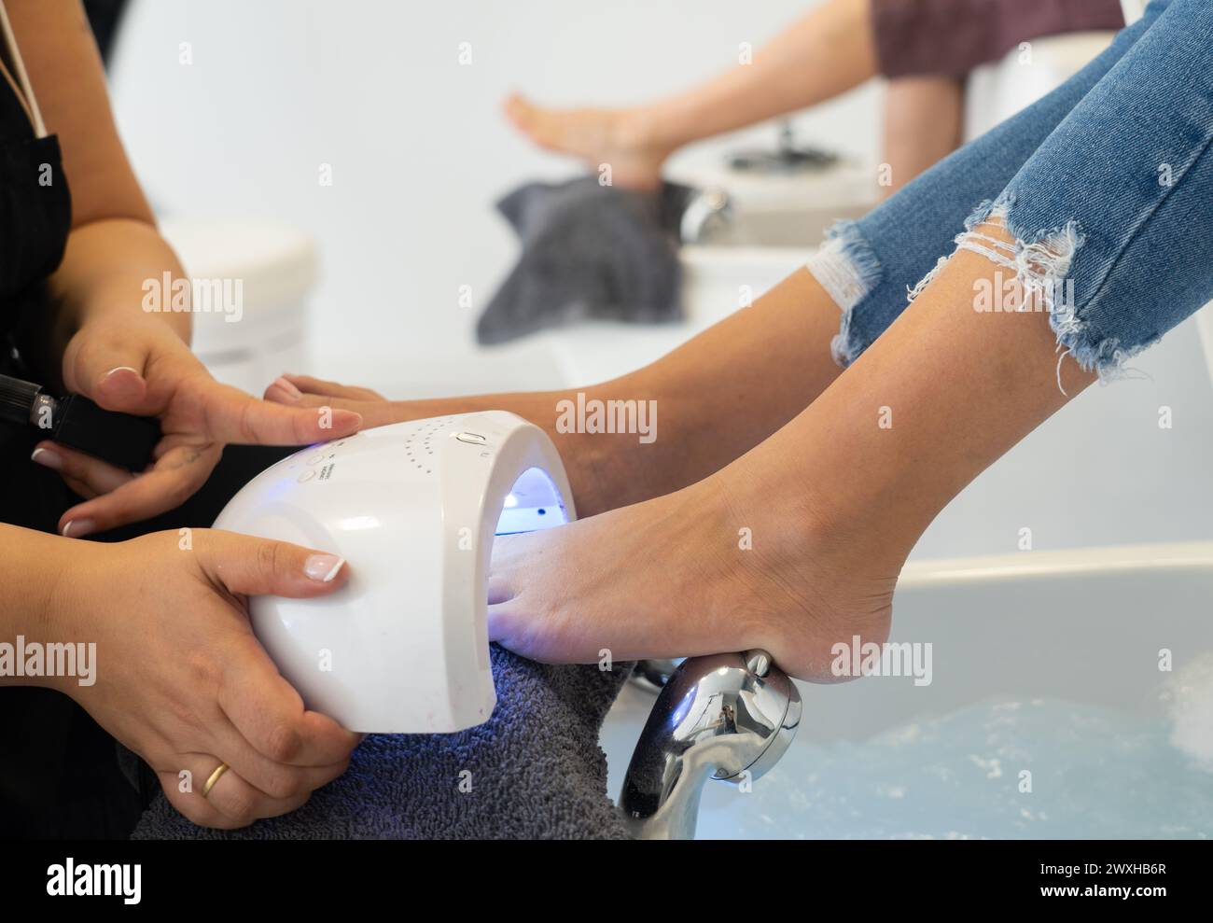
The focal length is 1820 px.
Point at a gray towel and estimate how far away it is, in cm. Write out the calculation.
Pixel: (432, 769)
Edges: (137, 838), (595, 740)
Apparent span = √((595 - 137)² + (838 - 740)²) = 468 px
Physical span ≈ 23.5 cm
Depth = focal length × physical span / apparent span = 1820 × 23.5 / 468 = 91.4 cm
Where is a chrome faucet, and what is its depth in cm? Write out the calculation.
Pixel: (706, 737)
Edges: (629, 825), (774, 664)
Apparent span = √((774 - 629)² + (825 - 664)²) = 217 px
Physical span ≈ 11.4 cm
Depth = focal length × physical span / apparent span = 1820 × 11.4 / 217 = 95.6 cm
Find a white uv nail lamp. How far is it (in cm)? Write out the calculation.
Pixel: (399, 563)
Edges: (327, 713), (477, 412)
Apparent span = √((477 - 327)² + (713 - 412)²) = 336 px
Physical span ≈ 16.4 cm
Depth = focal length × physical span / apparent span = 1820 × 16.4 / 336 = 88.8 cm
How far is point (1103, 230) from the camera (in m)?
0.924
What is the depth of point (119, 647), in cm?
89.6
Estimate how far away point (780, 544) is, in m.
0.992
